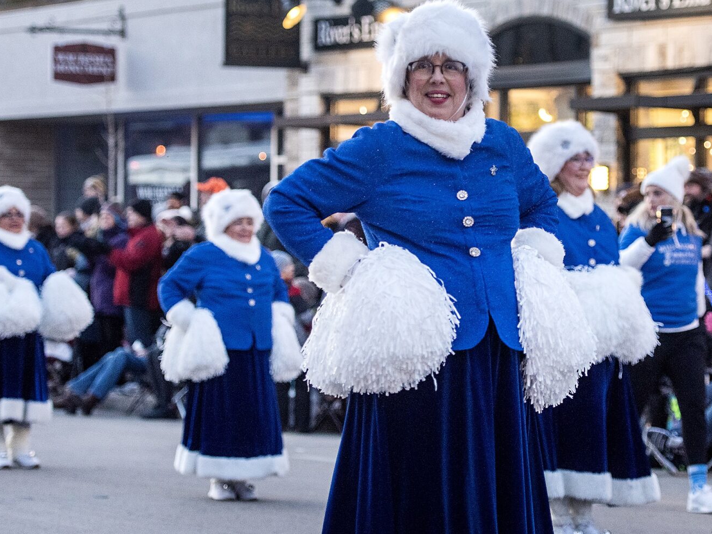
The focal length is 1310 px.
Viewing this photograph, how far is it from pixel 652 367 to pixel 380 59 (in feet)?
12.7

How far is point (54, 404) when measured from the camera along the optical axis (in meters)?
14.6

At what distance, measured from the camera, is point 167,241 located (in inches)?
574

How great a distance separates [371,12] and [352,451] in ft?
49.1

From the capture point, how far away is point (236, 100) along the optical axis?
71.5 ft

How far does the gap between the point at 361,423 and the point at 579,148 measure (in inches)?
120

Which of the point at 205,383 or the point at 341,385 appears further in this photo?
the point at 205,383

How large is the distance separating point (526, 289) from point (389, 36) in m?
1.02

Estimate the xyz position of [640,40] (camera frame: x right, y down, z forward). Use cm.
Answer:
(354, -282, 1641)

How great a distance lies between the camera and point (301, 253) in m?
4.34

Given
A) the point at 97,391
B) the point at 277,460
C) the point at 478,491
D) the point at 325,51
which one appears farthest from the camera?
the point at 325,51

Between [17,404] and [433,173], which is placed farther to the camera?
[17,404]

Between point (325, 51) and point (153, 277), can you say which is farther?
point (325, 51)

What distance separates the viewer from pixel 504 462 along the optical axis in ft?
14.1

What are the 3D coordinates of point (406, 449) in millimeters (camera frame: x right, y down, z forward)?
(162, 587, 4233)

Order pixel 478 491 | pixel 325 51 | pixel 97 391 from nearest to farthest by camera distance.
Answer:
pixel 478 491 → pixel 97 391 → pixel 325 51

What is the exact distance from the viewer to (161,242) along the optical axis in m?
14.9

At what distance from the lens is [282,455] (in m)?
8.60

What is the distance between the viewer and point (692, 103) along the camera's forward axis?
1488 cm

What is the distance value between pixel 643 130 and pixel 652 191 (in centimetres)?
858

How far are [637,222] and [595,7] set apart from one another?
9.38 metres

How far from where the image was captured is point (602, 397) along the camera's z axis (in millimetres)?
6683

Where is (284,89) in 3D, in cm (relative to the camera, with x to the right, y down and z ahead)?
(-113, -282, 2083)
